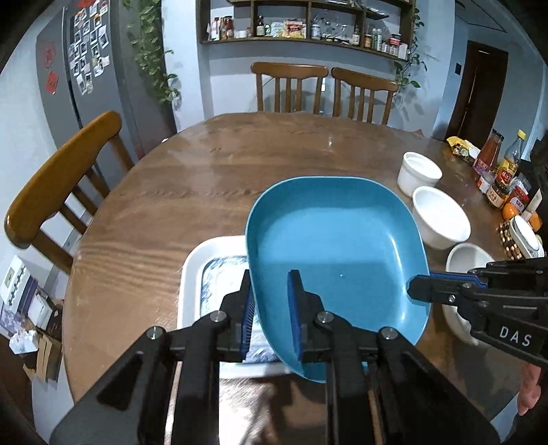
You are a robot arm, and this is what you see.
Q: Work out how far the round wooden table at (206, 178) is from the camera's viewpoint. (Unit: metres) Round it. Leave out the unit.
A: 0.36
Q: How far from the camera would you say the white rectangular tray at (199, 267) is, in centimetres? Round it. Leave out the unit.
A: 21
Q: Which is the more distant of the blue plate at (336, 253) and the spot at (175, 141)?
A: spot at (175, 141)
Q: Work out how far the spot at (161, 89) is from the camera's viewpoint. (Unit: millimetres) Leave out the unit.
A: 950
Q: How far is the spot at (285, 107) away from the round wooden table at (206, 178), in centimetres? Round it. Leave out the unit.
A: 104
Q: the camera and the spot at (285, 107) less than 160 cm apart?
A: yes
